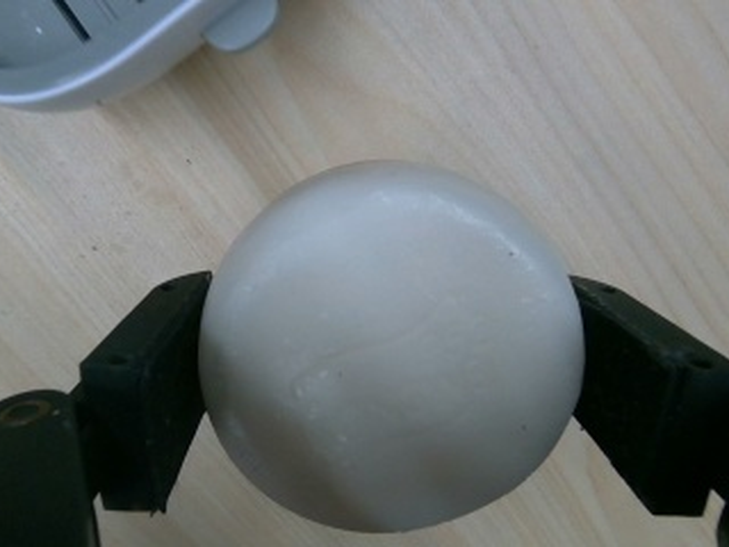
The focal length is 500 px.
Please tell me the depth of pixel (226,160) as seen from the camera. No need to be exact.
16 cm
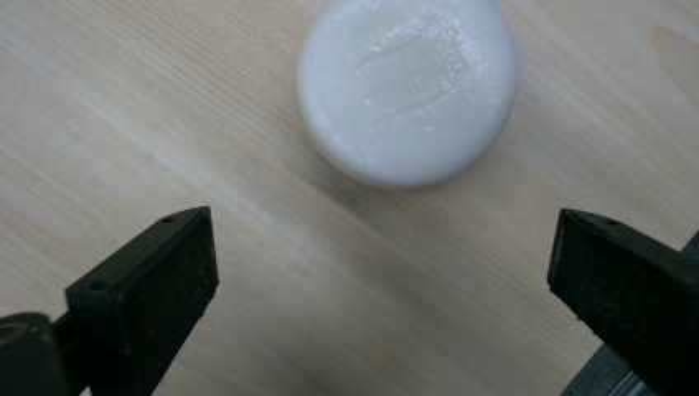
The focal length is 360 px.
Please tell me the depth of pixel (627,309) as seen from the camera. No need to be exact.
7 cm
